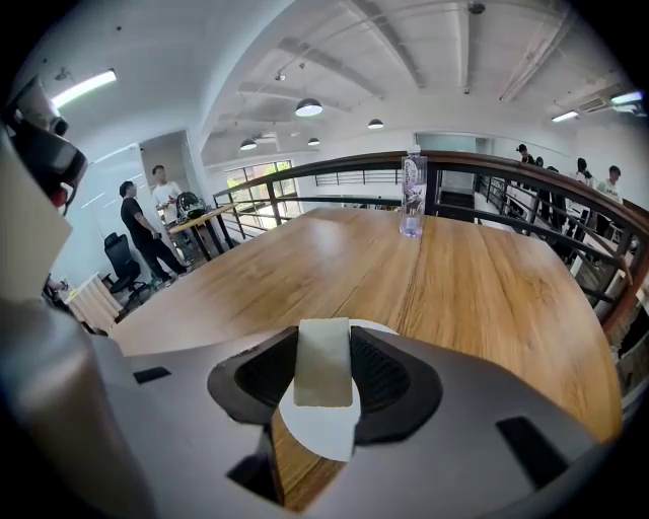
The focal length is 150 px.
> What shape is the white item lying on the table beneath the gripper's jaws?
It looks round and flat, like a disc or plate.
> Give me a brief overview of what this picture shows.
A wide-angle view from a gripper looks over a wooden table, with a pale block between the jaws and a clear bottle standing near the far edge. Behind the table is a dark railing in a bright, white-walled room with ceiling lamps. Two people are by a desk on the left, and more people are in the background on the right.
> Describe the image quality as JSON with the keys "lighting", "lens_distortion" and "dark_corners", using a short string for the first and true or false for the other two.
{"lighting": "bright indoor", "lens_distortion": true, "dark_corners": true}
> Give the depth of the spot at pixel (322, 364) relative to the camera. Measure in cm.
8.5 cm
